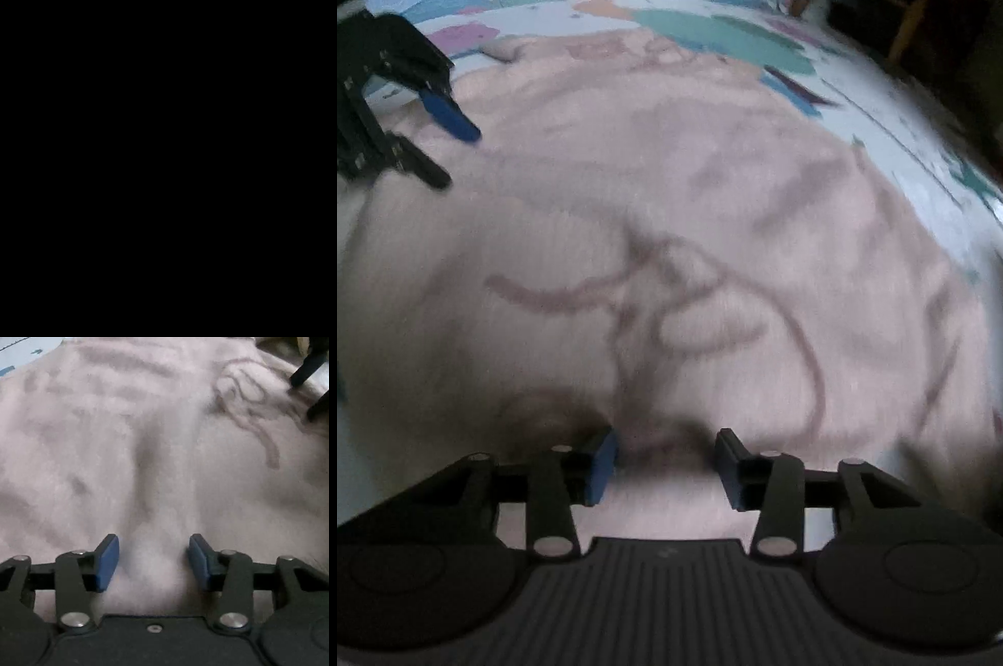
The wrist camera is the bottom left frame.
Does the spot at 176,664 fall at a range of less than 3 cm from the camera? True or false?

False

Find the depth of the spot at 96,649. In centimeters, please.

Depth: 5.2 cm.

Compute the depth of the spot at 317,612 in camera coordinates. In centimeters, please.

Close to 6.0 cm.

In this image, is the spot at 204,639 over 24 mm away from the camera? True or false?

True

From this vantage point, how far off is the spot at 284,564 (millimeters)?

The spot at 284,564 sits about 93 mm away.

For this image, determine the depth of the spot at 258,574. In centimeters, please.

Approximately 9.5 cm.

